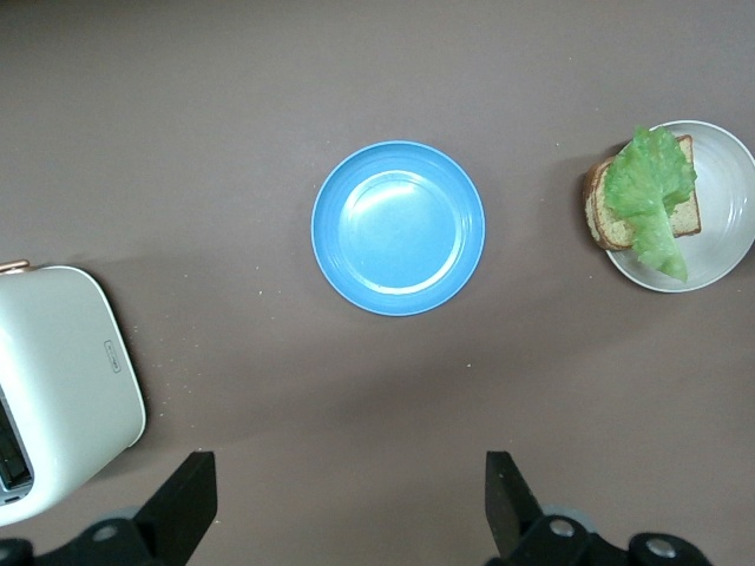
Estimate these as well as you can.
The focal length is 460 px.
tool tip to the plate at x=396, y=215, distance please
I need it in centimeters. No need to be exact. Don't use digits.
Forty centimetres
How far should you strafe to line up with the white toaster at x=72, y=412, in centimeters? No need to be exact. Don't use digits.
Twenty-eight centimetres to the left
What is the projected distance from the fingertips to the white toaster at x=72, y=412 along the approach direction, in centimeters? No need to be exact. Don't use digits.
Twenty-six centimetres
